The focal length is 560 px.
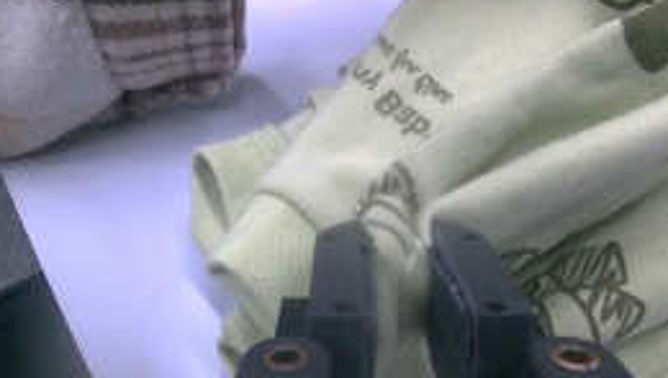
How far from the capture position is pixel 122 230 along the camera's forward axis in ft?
0.619

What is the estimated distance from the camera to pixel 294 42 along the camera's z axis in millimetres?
249

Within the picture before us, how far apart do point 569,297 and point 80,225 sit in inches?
6.21

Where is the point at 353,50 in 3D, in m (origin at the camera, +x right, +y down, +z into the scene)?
(0.008, -0.058, 0.239)

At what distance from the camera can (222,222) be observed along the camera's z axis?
0.155 meters

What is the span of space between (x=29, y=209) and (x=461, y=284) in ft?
0.575

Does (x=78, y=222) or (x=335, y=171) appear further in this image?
(x=78, y=222)

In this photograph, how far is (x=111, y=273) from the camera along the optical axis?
0.582 feet

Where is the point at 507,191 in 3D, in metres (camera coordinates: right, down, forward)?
(0.032, 0.001, 0.104)

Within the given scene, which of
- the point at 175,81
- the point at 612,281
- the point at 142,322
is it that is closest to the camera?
the point at 612,281

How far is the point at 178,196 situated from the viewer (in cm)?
19.7

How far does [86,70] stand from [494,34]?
0.446 ft

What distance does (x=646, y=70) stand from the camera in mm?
110

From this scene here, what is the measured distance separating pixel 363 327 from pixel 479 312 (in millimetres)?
16

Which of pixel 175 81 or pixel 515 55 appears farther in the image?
pixel 175 81

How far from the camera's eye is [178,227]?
187mm

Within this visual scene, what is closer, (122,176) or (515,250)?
(515,250)

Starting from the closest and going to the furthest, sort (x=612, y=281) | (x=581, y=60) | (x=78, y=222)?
1. (x=581, y=60)
2. (x=612, y=281)
3. (x=78, y=222)

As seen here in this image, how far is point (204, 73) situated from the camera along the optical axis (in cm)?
21.2

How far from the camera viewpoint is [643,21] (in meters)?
0.110

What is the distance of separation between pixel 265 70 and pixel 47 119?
0.279ft

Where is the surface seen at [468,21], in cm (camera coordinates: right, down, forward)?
(3.5, -4.3, 14.7)

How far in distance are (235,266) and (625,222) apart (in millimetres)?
100
